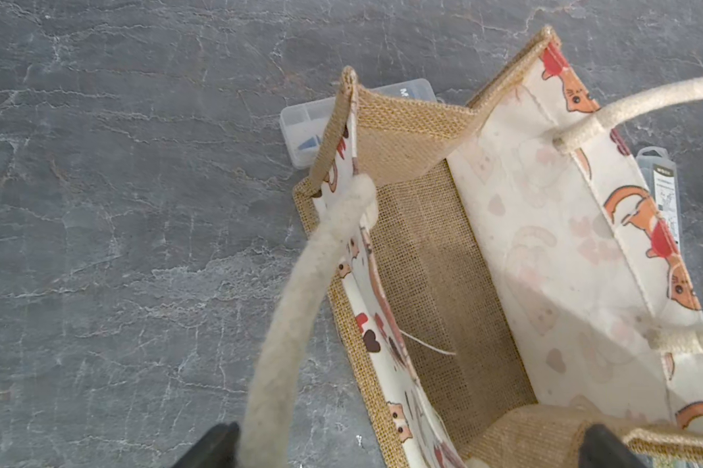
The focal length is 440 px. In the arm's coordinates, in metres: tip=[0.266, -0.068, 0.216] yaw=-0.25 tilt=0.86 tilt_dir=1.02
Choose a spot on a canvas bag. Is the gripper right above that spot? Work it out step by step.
Canvas bag: pixel (513, 257)
Going straight down, the gripper lands at: (302, 385)
Gap right in the picture ~ 0.138 m
Gap up in the picture ~ 0.079 m
Picture right, in the arm's axes = (cos(yaw), sin(yaw)) = (cos(-0.25), sin(-0.25)) = (0.969, -0.247)
Picture up, in the arm's axes = (-sin(yaw), cos(yaw)) = (0.247, 0.969)
Move = gap right * picture right + gap up * picture up = 0.138 * (0.969, -0.247) + 0.079 * (0.247, 0.969) = (0.153, 0.042) m
Target = tip + move = (0.266, -0.068) + (0.153, 0.042) = (0.419, -0.026) m
Length of the move = sqrt(0.153**2 + 0.042**2) = 0.159 m
Lined up (within 0.02 m)? 0.159 >= 0.02, so no
